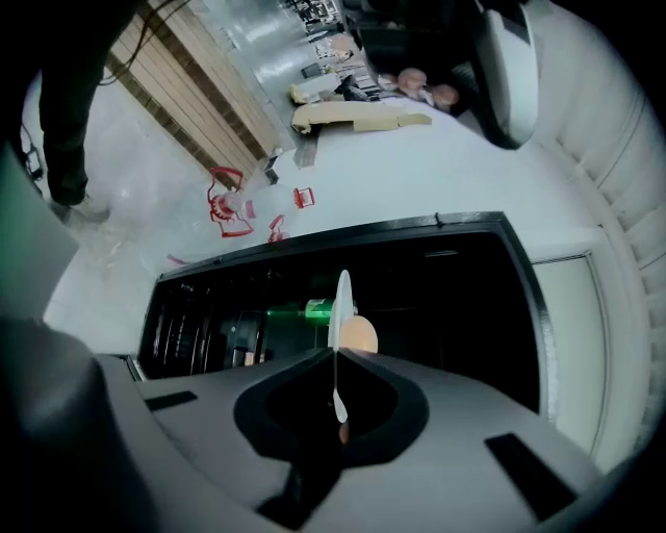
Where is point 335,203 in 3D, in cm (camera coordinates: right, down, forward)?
(-0.1, -39.0, 93.2)

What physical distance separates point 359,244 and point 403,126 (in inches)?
65.97

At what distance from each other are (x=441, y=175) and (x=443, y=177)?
0.86 inches

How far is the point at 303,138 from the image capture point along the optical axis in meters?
1.298

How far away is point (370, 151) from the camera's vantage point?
105.9 centimetres

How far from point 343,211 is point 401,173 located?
0.473m

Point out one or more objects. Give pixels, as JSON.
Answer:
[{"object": "plate", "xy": [340, 303]}, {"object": "egg", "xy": [360, 336]}]

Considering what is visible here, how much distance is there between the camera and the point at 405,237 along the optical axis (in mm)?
193

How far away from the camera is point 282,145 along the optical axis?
114.5 centimetres

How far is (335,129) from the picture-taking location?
1.357 metres

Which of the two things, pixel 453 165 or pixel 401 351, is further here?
pixel 453 165

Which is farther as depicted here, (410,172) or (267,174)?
(267,174)

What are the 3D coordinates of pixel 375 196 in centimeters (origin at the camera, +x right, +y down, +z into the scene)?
(23.3, -41.7, 87.3)

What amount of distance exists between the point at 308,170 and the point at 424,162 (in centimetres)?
86.8

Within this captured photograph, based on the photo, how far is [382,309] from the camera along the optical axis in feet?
1.444

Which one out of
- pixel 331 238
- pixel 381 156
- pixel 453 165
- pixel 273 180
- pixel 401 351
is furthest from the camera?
pixel 273 180

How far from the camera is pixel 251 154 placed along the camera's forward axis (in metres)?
0.920

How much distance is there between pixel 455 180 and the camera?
0.758m
